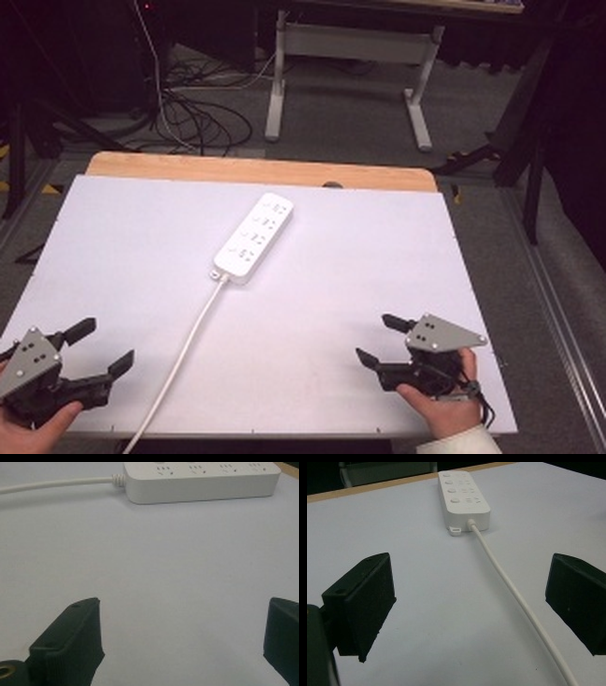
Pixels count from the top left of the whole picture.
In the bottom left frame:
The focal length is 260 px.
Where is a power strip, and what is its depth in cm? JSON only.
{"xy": [200, 476], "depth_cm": 30.6}
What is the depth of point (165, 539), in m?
0.27
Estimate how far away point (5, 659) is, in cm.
17.0
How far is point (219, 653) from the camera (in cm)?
18.6
